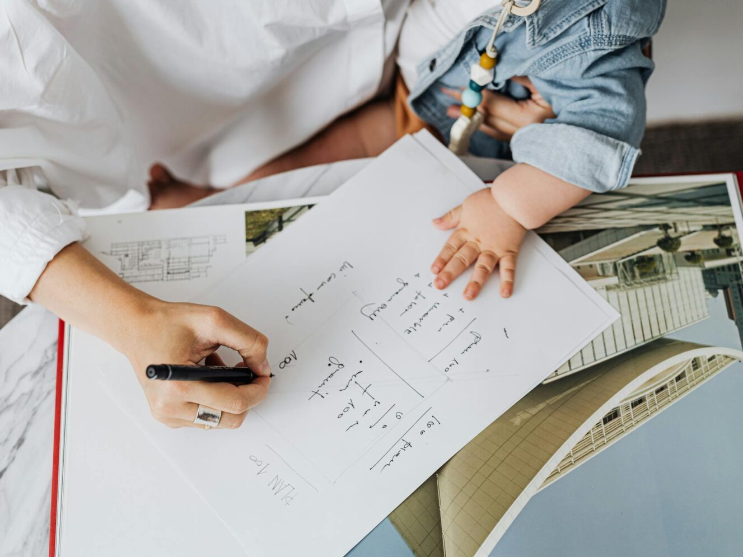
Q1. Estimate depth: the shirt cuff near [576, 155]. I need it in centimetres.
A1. 60 cm

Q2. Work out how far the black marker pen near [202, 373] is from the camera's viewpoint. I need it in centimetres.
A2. 51 cm

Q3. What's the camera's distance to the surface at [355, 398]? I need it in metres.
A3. 0.57 m

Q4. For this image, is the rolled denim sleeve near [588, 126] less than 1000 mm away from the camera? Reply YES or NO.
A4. YES

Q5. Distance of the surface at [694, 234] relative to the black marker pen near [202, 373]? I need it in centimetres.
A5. 41 cm

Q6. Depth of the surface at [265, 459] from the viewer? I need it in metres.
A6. 0.55 m

